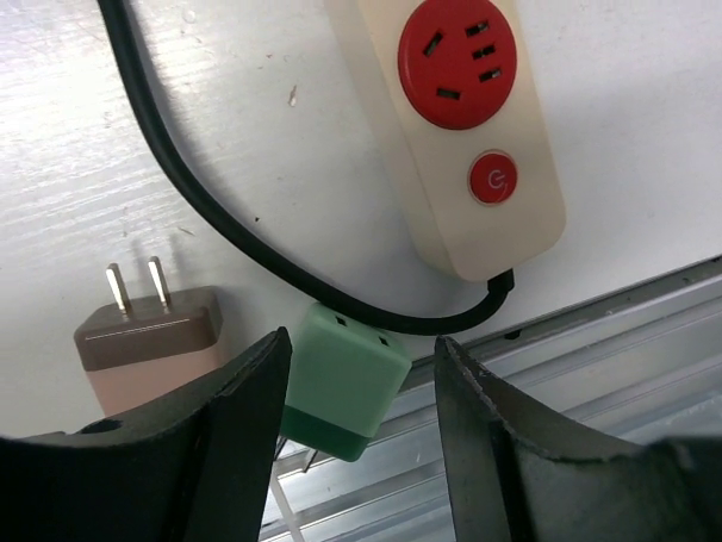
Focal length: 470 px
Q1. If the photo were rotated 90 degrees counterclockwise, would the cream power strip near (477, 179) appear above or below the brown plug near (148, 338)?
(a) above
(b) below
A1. (a)

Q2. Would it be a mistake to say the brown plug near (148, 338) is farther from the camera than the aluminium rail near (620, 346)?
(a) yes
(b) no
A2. (a)

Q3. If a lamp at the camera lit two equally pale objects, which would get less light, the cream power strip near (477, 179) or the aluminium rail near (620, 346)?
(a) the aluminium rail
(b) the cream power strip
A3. (a)

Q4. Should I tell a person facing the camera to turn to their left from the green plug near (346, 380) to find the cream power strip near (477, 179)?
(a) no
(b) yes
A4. (b)

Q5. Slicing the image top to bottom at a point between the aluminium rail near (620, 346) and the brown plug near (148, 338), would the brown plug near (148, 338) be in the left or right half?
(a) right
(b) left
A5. (b)

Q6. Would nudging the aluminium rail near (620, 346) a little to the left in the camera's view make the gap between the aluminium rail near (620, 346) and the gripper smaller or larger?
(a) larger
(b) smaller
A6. (b)

